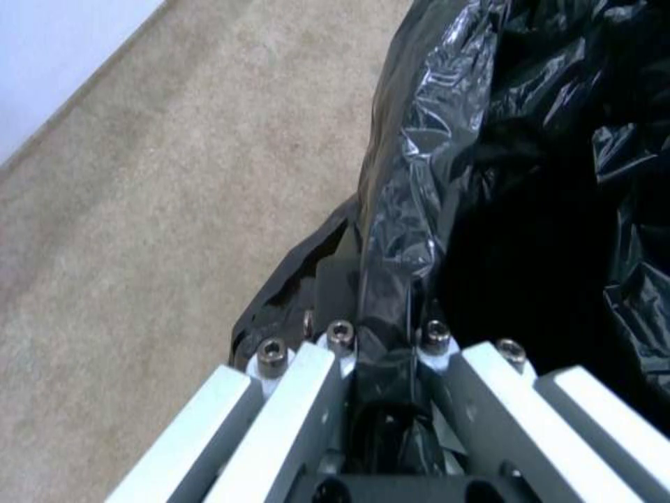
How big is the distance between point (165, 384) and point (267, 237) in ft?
0.674

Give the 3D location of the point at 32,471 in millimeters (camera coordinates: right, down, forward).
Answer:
(-336, 183, 370)

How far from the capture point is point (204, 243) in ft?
1.656

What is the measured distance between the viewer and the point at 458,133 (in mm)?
113

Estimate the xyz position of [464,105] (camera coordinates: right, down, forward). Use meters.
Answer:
(0.043, -0.037, 0.115)

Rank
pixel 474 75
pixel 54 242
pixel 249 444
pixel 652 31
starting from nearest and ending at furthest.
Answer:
1. pixel 249 444
2. pixel 474 75
3. pixel 652 31
4. pixel 54 242

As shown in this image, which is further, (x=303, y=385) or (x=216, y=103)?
(x=216, y=103)

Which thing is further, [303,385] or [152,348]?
[152,348]

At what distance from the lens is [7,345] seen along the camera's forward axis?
0.415 metres

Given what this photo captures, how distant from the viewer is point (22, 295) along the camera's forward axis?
44.0 cm

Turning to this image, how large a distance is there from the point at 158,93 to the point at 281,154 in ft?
0.793

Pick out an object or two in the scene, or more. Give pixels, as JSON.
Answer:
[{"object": "crinkly black bag", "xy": [419, 210]}]

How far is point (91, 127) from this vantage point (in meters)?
0.559

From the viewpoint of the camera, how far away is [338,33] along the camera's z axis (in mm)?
745

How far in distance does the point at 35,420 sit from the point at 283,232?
347 mm

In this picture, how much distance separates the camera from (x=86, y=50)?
21.80 inches

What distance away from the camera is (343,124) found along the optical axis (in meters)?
0.639

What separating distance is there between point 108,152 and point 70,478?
1.187ft
